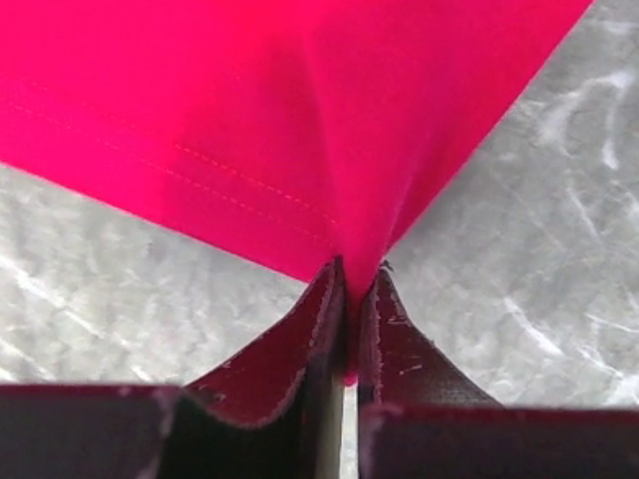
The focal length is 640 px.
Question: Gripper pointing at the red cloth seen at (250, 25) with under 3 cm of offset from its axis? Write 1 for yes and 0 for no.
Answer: 0

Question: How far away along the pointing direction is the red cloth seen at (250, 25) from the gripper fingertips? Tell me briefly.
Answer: 3.4 cm ahead.

